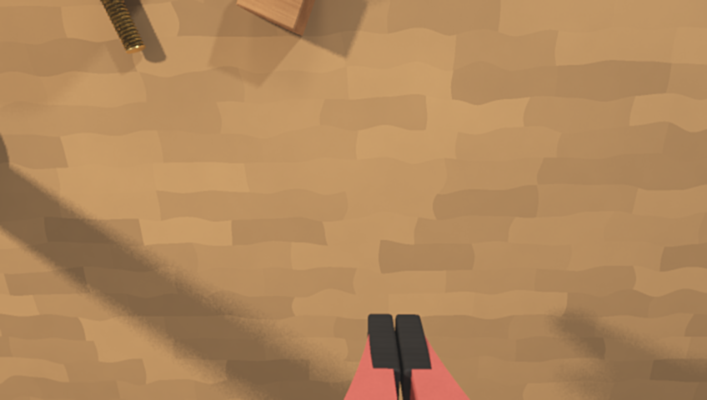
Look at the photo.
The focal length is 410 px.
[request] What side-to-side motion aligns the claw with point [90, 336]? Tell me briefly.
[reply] Estimate: 8.6 inches left.
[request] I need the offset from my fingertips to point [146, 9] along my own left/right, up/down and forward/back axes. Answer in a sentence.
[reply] Move 5.5 inches left, 4.9 inches up and 5.5 inches forward.
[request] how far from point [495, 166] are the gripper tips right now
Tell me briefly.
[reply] 6.2 inches, roughly.
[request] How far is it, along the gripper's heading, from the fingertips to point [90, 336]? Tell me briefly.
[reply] Around 5.4 inches forward.
